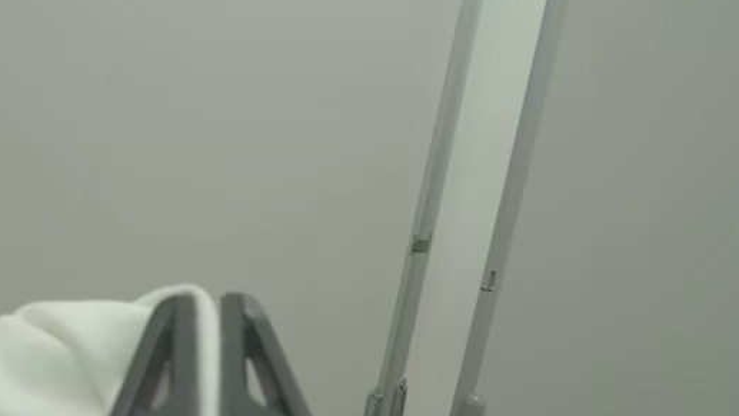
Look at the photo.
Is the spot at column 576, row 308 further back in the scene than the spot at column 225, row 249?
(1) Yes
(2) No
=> 1
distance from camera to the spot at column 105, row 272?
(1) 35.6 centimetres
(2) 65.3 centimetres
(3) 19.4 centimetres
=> 2
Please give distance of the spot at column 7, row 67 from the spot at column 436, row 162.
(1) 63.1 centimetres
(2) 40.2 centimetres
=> 1
